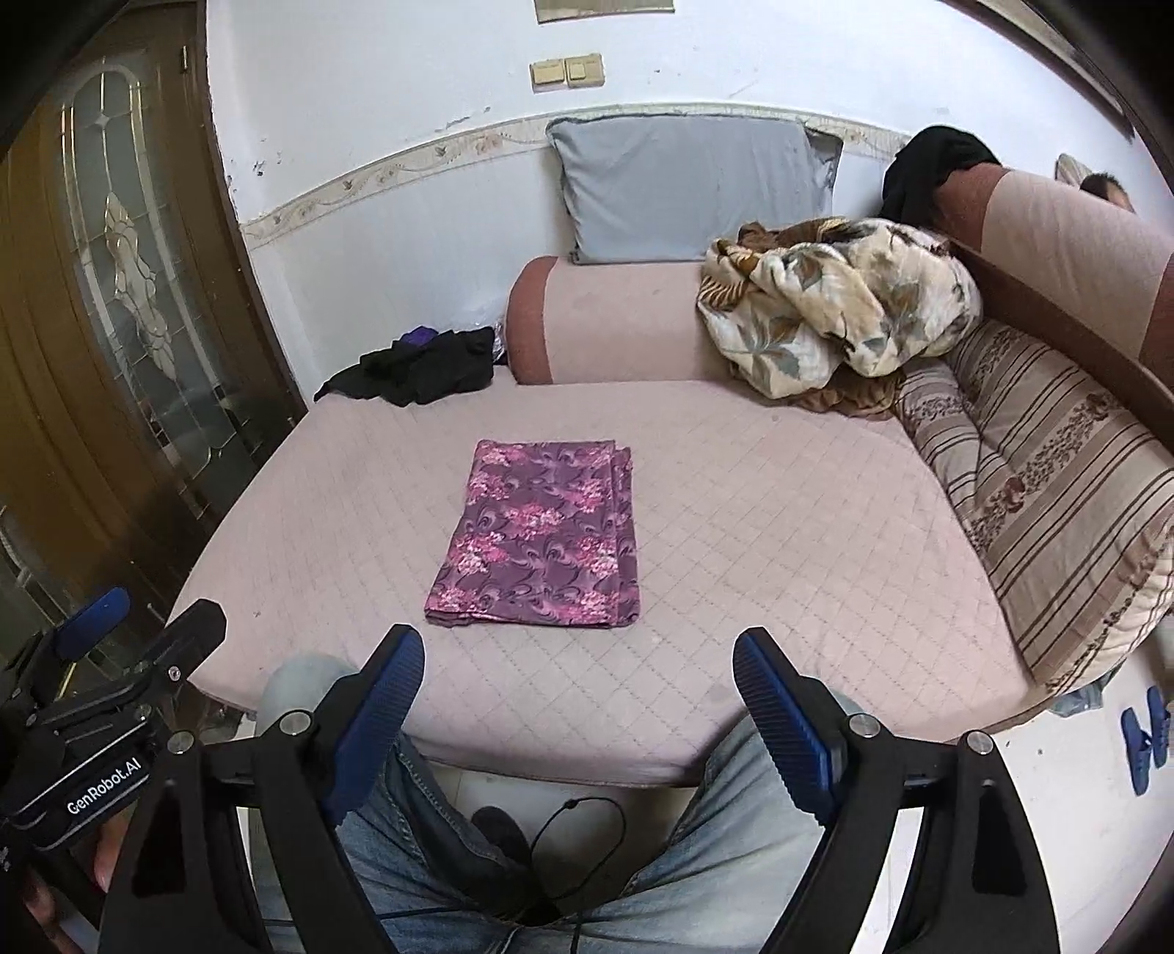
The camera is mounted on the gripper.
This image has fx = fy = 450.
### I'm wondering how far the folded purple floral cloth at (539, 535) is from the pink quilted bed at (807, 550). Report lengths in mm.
345

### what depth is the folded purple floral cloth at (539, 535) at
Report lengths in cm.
56.7

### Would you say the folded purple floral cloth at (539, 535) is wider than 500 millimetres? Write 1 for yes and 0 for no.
0

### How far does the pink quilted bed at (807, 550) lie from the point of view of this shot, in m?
0.525

